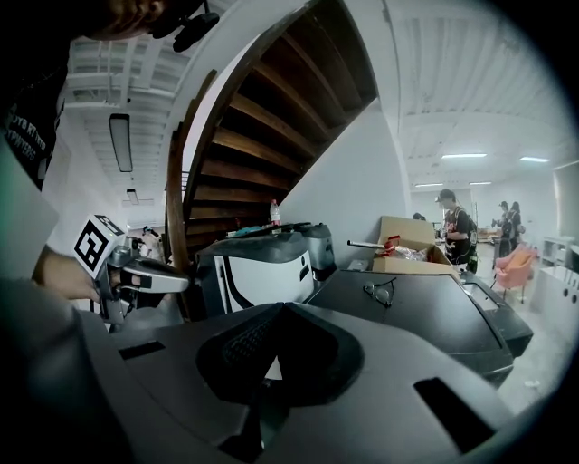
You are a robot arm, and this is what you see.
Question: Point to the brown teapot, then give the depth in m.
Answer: not in this picture

Question: which of the spot at x=168, y=173 and the wooden staircase at x=261, y=118 does the camera see from farther away
Answer: the spot at x=168, y=173

Question: What's the depth to the spot at x=176, y=292?
Answer: 0.165 m

